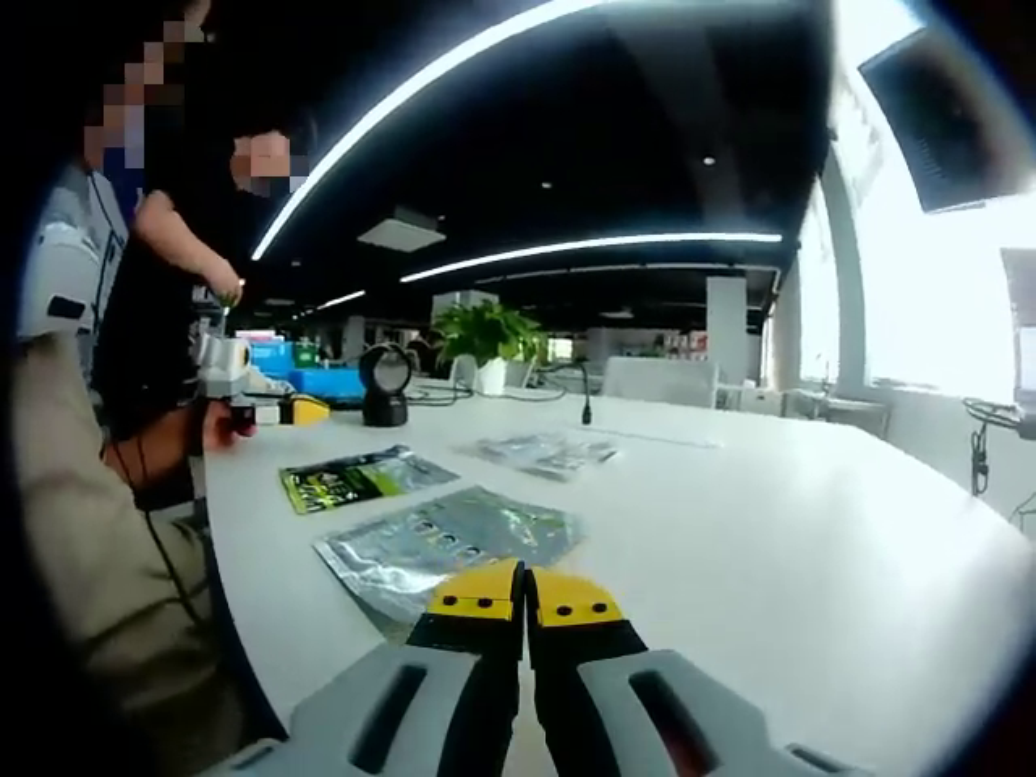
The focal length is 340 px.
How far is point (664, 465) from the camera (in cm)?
39.1
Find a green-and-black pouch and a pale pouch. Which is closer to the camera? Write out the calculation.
Green-and-black pouch: at (369, 478), depth ≈ 27.9 cm
Pale pouch: at (546, 454), depth ≈ 39.9 cm
Comparison: 27.9 < 39.9
Closer to the camera: green-and-black pouch
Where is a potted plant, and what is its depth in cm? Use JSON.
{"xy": [488, 340], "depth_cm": 103.8}
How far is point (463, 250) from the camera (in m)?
4.601
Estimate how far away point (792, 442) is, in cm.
49.9
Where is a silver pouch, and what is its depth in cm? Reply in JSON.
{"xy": [441, 543], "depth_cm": 19.2}
